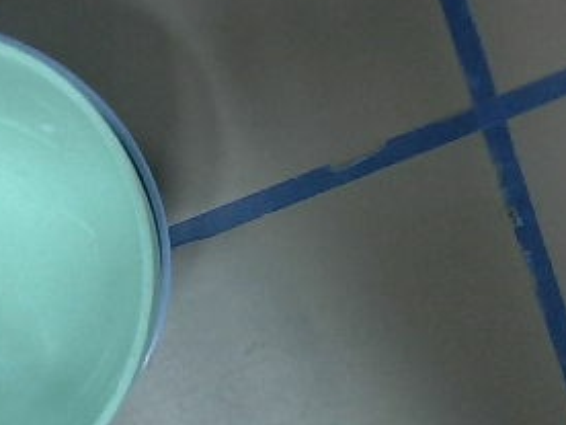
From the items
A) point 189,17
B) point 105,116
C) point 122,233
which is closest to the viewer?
point 105,116

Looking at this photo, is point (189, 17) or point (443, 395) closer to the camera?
point (189, 17)

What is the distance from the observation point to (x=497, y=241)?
0.39 meters

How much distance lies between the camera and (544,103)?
37.5 cm

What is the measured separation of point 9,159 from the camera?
35.5cm

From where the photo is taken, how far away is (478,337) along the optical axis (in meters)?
0.39

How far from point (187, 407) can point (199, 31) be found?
15.3cm

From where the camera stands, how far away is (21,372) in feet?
1.17

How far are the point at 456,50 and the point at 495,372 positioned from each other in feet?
0.43

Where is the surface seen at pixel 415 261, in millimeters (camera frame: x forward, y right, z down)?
(384, 53, 20)

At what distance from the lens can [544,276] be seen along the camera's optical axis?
389mm

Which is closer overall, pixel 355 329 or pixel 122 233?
pixel 122 233

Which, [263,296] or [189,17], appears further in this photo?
[263,296]

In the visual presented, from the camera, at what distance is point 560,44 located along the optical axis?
0.37 m

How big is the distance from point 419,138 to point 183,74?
0.10m

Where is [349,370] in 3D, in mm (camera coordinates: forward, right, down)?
(392, 27, 65)

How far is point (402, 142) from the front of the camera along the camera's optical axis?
0.38m

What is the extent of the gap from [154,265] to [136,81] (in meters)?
0.09

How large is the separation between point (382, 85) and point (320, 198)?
50 mm

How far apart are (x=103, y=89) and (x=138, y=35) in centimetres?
2.4

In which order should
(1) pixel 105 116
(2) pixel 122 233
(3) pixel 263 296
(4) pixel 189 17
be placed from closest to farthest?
(1) pixel 105 116, (2) pixel 122 233, (4) pixel 189 17, (3) pixel 263 296

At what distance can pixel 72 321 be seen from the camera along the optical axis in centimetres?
35.8

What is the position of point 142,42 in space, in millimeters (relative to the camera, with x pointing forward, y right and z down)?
(361, -54, -65)
